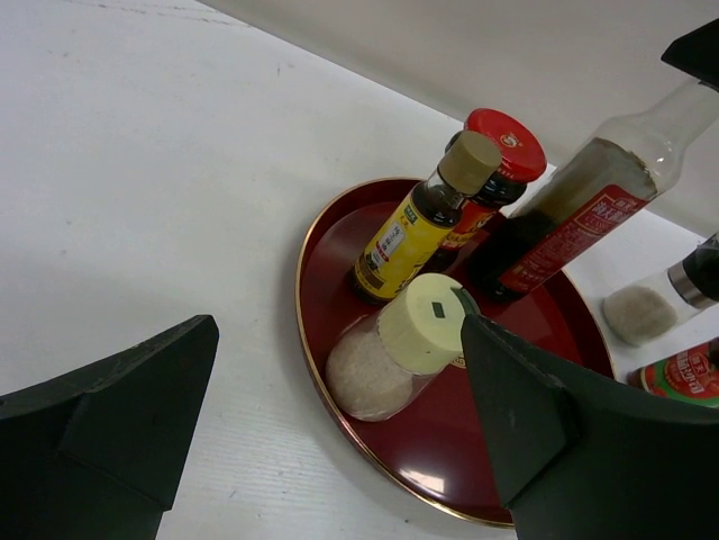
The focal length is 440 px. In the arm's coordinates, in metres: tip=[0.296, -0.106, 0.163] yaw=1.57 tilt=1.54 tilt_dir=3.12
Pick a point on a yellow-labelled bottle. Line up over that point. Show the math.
Yellow-labelled bottle: at (404, 231)
Where the gripper would land: (237, 445)
Gap right in the picture ~ 0.071 m
Gap up in the picture ~ 0.119 m
Picture right, in the arm's axes = (cos(yaw), sin(yaw)) = (cos(1.57), sin(1.57)) = (0.001, 1.000)
Picture up, in the arm's axes = (-sin(yaw), cos(yaw)) = (-1.000, 0.001)
Move = gap right * picture right + gap up * picture up = 0.071 * (0.001, 1.000) + 0.119 * (-1.000, 0.001) = (-0.119, 0.071) m
Target = tip + move = (0.296, -0.106) + (-0.119, 0.071) = (0.177, -0.035) m
Distance to move = sqrt((-0.119)**2 + 0.071**2) = 0.139 m
Lined up before the move (within 0.02 m)? 0.139 >= 0.02, so no
